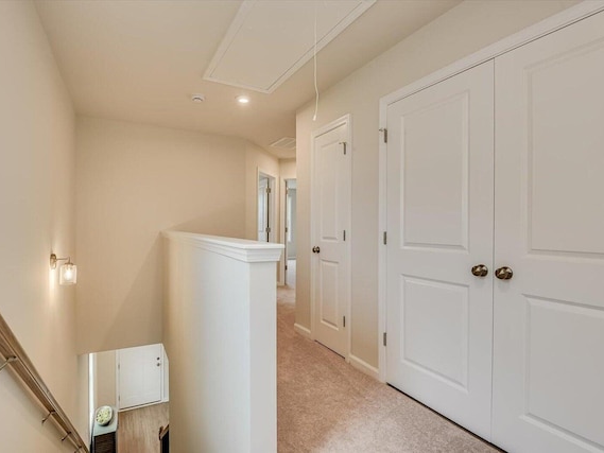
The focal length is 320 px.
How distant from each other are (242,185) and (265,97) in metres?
1.75

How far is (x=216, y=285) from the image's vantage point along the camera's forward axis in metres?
1.76

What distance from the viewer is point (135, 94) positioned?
2951 mm

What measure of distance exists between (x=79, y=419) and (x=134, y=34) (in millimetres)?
3820

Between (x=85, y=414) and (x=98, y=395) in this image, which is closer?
(x=85, y=414)

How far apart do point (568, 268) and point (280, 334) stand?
7.87 ft

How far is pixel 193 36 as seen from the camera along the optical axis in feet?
6.64

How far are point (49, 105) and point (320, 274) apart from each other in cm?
238

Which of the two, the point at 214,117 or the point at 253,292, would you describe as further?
the point at 214,117

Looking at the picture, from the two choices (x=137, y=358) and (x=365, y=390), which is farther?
(x=137, y=358)

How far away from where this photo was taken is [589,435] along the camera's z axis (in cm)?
127

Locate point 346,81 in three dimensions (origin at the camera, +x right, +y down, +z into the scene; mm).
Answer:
(355, -1167, 2574)

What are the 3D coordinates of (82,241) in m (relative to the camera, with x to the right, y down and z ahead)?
(-2.49, 0.17, 3.56)

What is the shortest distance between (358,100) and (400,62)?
432mm

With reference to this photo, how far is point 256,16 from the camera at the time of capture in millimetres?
1798

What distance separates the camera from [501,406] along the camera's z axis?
1529 millimetres

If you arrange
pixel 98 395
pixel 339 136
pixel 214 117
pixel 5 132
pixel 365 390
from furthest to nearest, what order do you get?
1. pixel 98 395
2. pixel 214 117
3. pixel 339 136
4. pixel 365 390
5. pixel 5 132

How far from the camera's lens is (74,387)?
3204 mm

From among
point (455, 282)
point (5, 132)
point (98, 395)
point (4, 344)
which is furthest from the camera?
point (98, 395)

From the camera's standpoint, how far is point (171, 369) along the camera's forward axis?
3.07m

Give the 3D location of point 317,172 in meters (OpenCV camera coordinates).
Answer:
(0.14, -0.50, 2.95)

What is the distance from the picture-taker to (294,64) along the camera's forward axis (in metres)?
2.34

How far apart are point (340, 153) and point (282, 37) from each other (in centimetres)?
97
